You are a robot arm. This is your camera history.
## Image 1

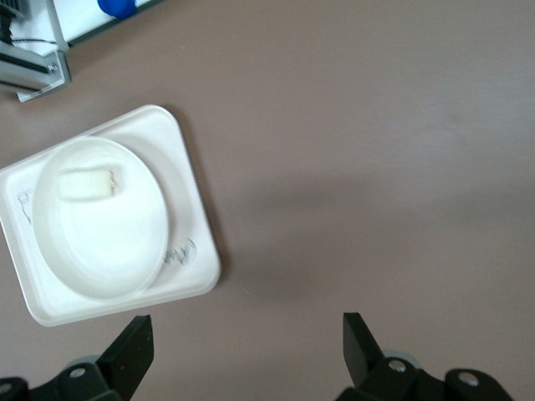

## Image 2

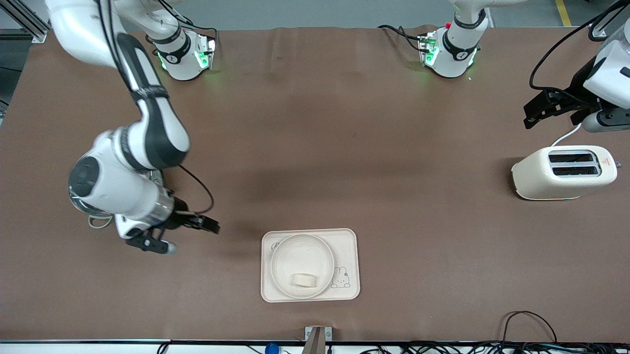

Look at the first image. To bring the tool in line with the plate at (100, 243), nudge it left.
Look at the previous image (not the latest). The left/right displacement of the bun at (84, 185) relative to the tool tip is 20.4 centimetres to the left.
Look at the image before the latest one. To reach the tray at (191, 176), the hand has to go left.
